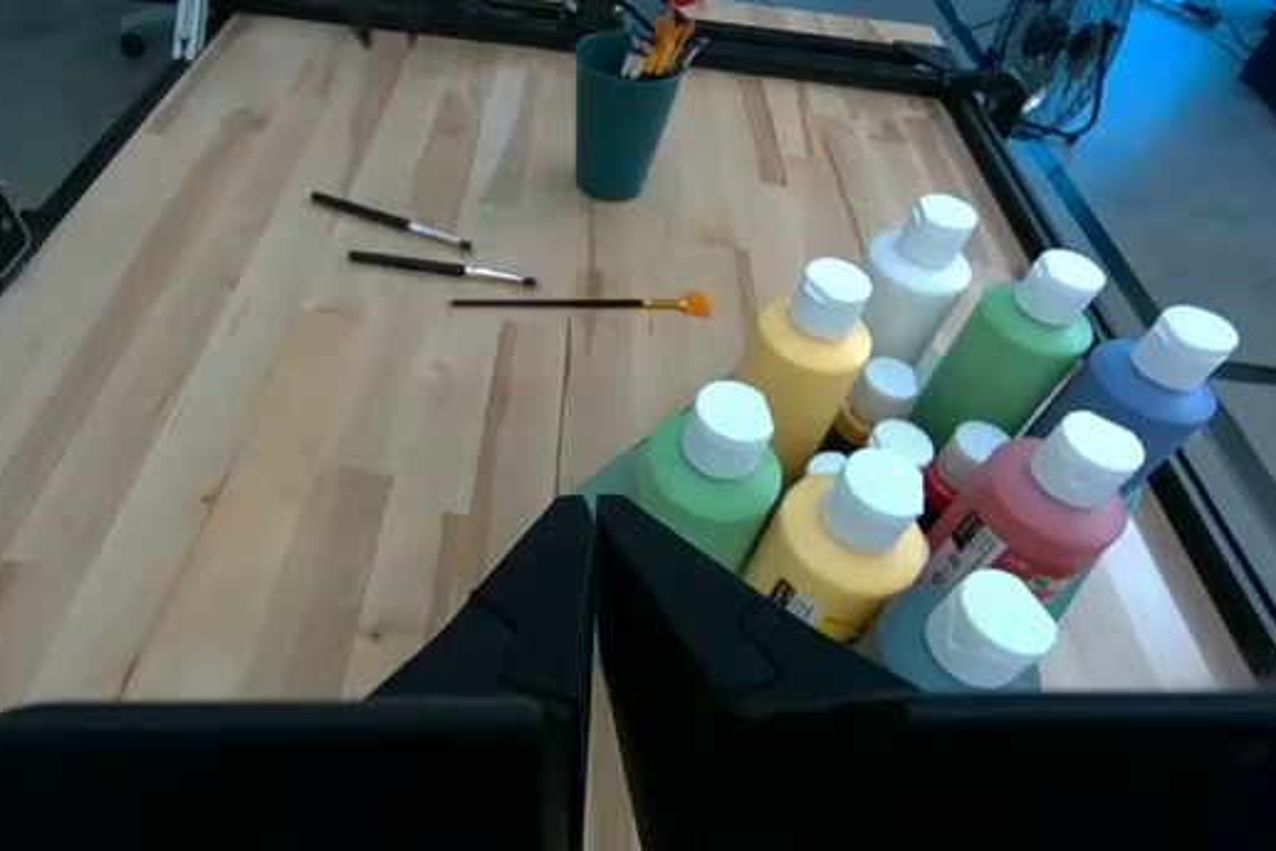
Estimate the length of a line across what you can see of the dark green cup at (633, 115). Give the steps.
Actual size ≈ 6.6 cm
Edges: (577, 115), (668, 115)
Apparent size = 668 − 577 = 91 px
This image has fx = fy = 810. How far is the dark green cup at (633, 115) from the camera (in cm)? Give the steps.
Depth = focal length × actual size / apparent size = 810 × 6.6 / 91 = 58.7 cm
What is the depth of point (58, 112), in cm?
214.7
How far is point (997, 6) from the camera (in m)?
3.19
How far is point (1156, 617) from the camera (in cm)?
41.9
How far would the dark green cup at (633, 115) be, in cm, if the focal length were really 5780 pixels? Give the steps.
Depth = focal length × actual size / apparent size = 5780 × 6.6 / 91 = 419.2 cm
